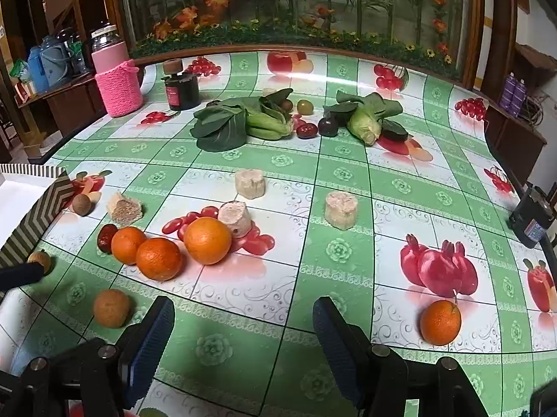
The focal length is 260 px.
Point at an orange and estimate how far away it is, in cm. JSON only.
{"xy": [207, 237], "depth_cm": 16.9}
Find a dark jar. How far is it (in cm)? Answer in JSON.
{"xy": [182, 89], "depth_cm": 36.2}
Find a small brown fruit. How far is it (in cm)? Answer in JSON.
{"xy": [111, 304], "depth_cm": 14.8}
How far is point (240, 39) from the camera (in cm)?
94.5
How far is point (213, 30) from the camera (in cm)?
93.1
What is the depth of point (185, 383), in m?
0.132
